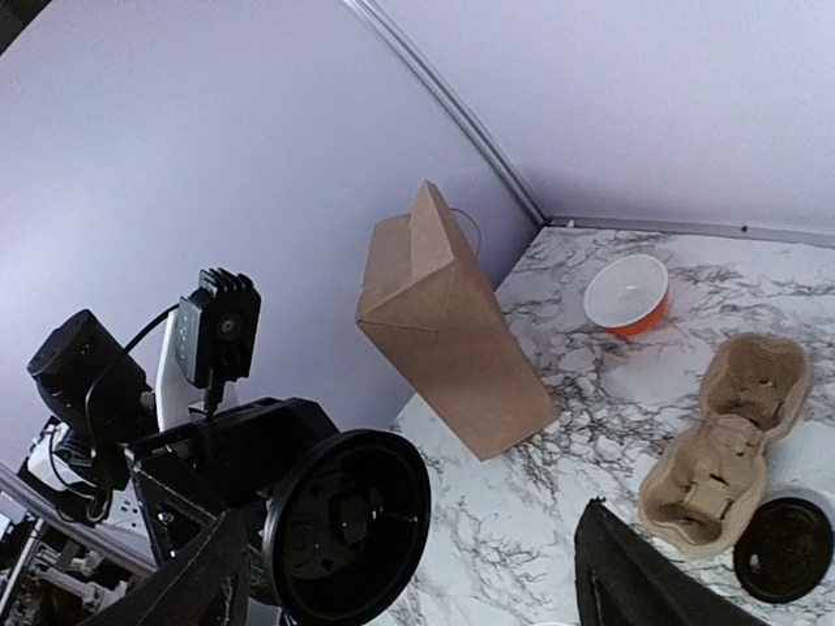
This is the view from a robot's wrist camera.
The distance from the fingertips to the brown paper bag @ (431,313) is 35 centimeters.
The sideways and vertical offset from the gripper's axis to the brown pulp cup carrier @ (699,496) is 27 centimeters right and 21 centimeters down.
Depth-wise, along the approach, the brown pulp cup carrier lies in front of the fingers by 16 centimeters.
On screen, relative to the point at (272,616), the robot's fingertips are higher.
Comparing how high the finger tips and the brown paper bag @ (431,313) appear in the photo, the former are lower.
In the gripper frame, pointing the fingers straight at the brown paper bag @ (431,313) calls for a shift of 2 centimeters right and 11 centimeters down.
